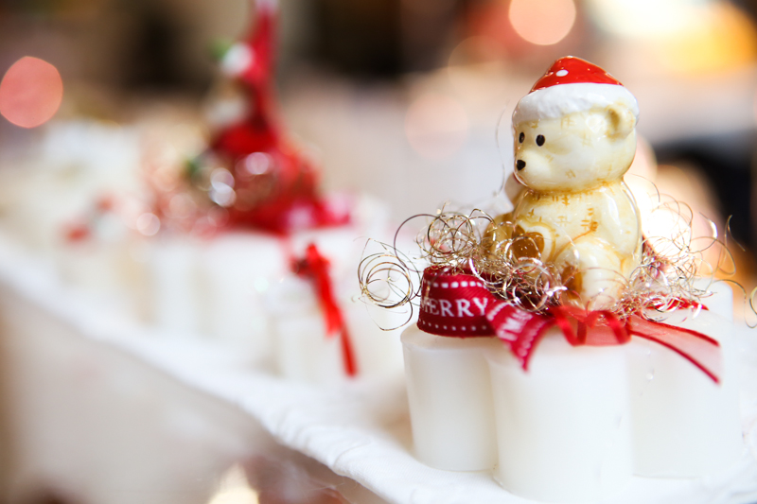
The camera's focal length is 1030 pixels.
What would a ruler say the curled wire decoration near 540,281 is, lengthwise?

~10.7 cm.

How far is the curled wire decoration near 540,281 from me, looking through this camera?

~26.5 cm.

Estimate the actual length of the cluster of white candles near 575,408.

~8.2 cm.

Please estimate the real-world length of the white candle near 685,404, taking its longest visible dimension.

~4.1 cm.

